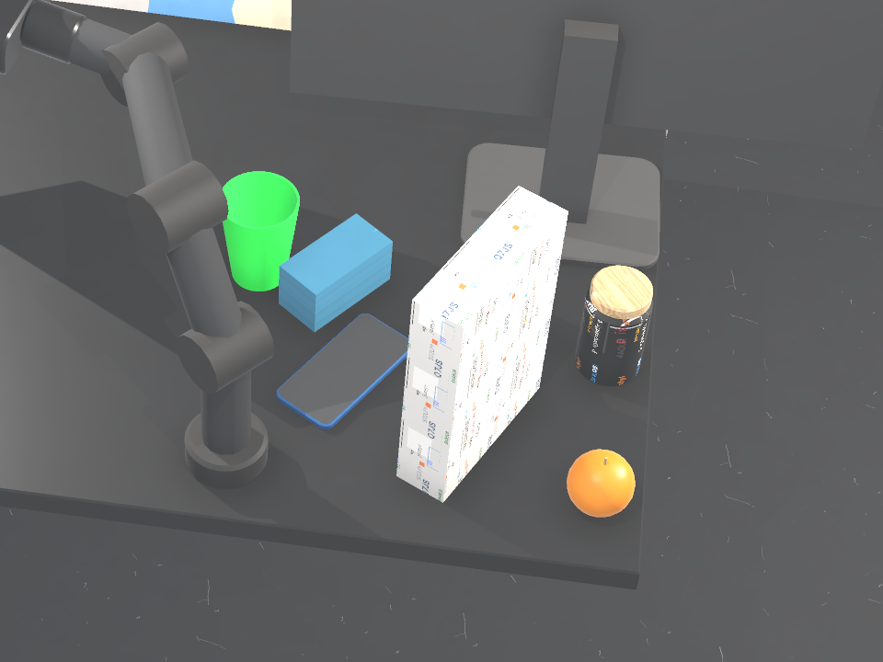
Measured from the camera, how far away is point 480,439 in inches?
84.22

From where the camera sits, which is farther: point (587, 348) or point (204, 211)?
point (587, 348)

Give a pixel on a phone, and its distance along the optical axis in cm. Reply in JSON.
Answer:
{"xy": [344, 371], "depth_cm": 222.2}

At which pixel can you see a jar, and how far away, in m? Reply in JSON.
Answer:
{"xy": [614, 325], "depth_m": 2.166}

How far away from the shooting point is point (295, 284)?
7.346 ft

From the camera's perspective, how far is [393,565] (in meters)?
2.875

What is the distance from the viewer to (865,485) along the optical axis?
302.0 cm

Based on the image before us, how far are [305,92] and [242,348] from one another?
40.8 cm

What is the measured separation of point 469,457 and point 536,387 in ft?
0.436

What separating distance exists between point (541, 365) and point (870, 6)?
490 millimetres

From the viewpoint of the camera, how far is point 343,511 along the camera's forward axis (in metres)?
2.116

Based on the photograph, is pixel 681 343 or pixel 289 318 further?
pixel 681 343

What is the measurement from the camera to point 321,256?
225.5 cm

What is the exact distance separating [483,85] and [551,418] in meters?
0.362

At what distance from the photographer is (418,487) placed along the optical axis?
2.139 meters

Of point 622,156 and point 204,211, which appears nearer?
point 204,211

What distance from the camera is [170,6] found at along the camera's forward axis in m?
2.565

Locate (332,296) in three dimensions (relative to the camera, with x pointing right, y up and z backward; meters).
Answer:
(-0.114, 0.036, -2.249)

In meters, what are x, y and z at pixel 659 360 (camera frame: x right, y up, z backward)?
(0.320, -0.044, -3.144)
